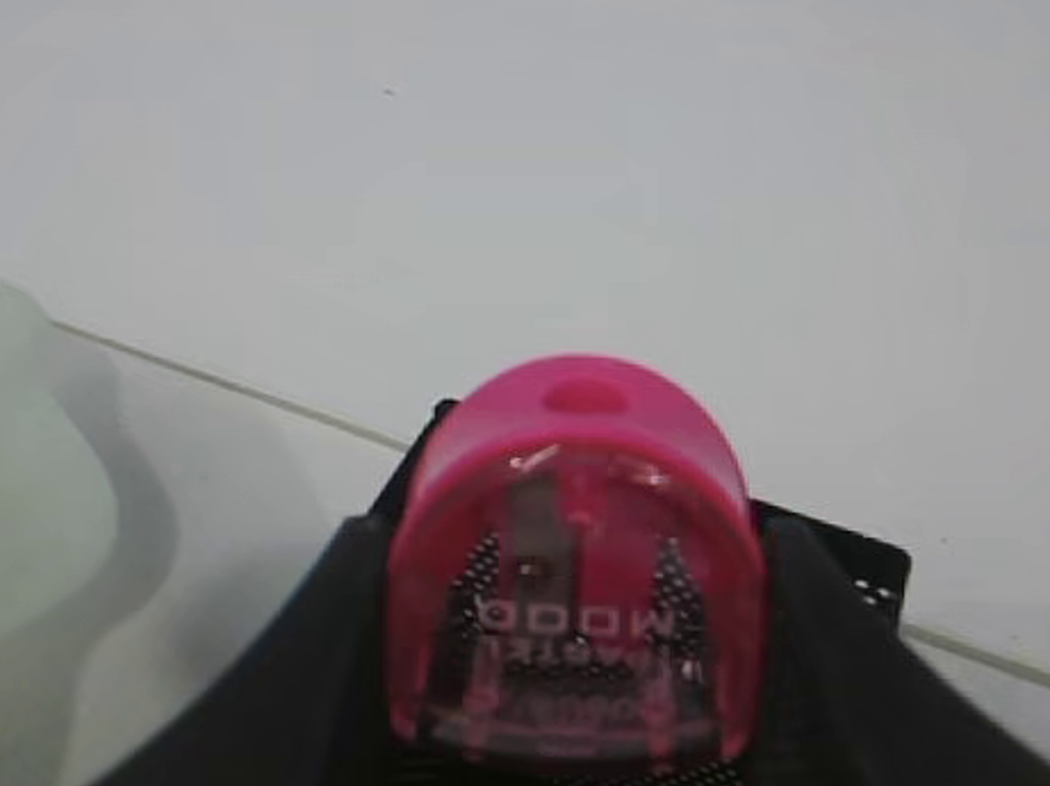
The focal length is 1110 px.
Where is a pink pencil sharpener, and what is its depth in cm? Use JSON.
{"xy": [577, 547], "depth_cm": 10.2}
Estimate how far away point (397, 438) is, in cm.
30.4
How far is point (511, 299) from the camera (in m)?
0.350
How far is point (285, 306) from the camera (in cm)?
34.4
